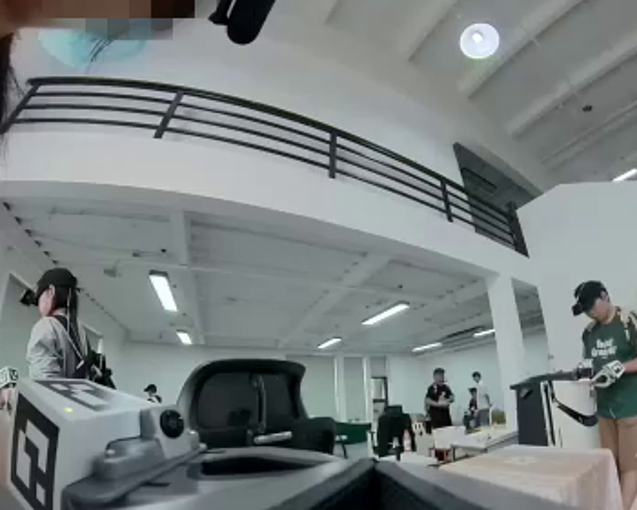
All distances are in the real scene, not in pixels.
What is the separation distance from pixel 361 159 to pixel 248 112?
1163 mm

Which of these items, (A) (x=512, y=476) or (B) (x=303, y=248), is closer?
(A) (x=512, y=476)

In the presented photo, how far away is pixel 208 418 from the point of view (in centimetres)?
50.0

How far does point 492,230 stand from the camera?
3185 mm

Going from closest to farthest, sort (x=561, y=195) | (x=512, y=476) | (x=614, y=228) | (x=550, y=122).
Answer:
(x=512, y=476) < (x=614, y=228) < (x=561, y=195) < (x=550, y=122)

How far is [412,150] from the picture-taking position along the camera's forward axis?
3231mm

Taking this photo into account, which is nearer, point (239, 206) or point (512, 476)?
point (512, 476)

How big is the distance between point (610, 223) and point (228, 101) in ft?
13.293

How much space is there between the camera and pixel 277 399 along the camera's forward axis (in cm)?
60.8

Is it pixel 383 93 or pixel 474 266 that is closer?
pixel 474 266

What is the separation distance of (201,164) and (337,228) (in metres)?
1.085

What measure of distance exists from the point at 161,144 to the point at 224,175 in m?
0.543

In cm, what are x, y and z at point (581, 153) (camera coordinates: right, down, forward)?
(430.0, -210.5, 348.8)

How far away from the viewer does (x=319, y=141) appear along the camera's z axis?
8.898 ft

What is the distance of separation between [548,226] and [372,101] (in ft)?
8.963

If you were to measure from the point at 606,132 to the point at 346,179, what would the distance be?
450.8cm

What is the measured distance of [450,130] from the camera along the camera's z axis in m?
3.589

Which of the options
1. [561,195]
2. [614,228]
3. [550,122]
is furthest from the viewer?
[550,122]

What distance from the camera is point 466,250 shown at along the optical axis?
254.0 centimetres

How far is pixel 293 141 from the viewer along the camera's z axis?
2.639m

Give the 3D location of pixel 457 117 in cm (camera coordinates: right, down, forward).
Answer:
(189.0, -212.0, 368.2)

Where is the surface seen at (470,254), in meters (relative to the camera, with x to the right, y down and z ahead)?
(1.509, -0.068, 2.535)

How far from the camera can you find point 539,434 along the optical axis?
1403 mm
